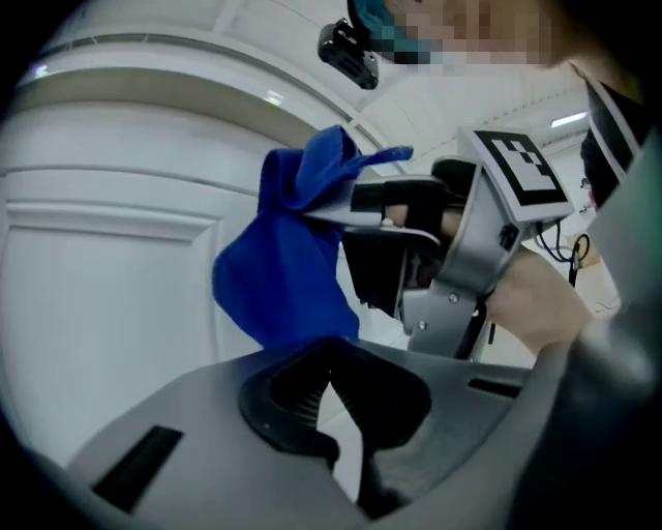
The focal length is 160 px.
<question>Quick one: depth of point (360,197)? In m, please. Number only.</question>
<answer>0.101</answer>
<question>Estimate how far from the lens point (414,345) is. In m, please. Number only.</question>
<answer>0.090</answer>
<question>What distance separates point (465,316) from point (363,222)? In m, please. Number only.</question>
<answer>0.089</answer>
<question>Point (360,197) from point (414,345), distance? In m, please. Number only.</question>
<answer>0.106</answer>
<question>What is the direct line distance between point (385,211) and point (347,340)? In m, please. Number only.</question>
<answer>0.083</answer>
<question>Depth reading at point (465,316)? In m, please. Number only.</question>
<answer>0.075</answer>
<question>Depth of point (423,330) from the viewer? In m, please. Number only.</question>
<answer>0.087</answer>
